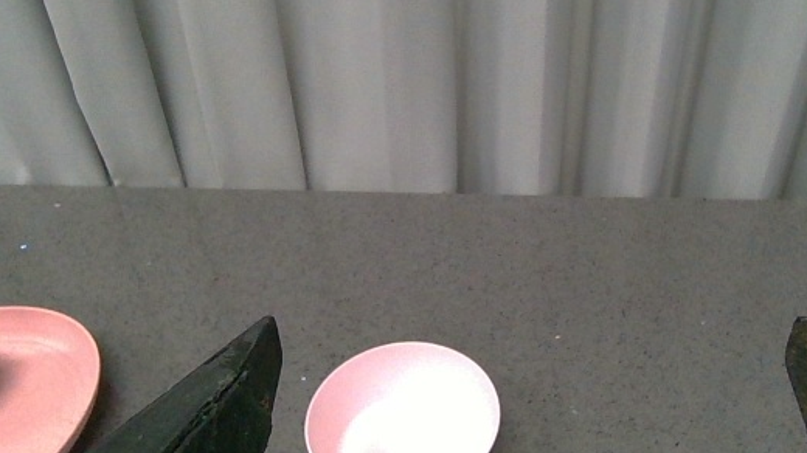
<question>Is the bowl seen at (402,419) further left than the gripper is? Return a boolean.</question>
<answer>true</answer>
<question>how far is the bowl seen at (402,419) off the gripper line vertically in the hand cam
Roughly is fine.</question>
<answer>down 28 centimetres</answer>
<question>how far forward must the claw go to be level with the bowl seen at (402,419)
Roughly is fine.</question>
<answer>around 21 centimetres</answer>
